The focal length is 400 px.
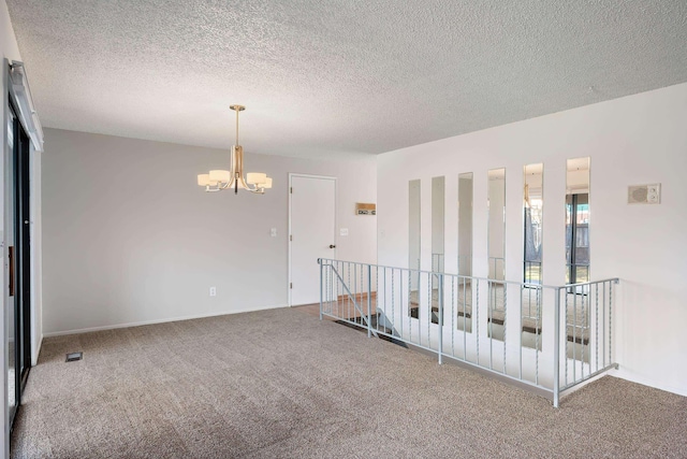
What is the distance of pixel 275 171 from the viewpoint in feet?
19.6

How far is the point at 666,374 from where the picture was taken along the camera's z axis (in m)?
3.06

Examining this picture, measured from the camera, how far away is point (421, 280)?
5.20m

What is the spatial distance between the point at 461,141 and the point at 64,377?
4499mm

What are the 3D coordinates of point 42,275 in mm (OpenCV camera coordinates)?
(-3283, 503, 4348)

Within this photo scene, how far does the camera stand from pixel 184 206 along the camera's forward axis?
521 cm

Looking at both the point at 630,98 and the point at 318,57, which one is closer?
the point at 318,57

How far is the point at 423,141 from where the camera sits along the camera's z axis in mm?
4992

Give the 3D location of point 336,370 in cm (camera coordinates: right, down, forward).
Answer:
(-6, 121, 343)

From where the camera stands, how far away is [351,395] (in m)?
2.92

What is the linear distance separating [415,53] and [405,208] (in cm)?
308

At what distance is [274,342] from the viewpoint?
166 inches

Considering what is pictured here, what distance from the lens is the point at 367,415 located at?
2.62 meters

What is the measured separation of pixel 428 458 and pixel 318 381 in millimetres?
1229

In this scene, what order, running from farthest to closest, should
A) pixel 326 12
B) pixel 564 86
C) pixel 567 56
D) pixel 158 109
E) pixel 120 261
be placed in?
pixel 120 261
pixel 158 109
pixel 564 86
pixel 567 56
pixel 326 12

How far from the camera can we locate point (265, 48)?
2.40m

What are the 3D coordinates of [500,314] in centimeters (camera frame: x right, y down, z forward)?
(177, 95, 448)

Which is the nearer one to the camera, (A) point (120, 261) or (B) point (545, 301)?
(B) point (545, 301)

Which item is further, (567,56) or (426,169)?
(426,169)

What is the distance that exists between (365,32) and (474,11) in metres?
0.58

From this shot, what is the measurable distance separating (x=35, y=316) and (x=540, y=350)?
4881 mm

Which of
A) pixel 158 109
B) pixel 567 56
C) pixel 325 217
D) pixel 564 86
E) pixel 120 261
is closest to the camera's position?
pixel 567 56

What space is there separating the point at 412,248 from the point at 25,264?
13.4ft
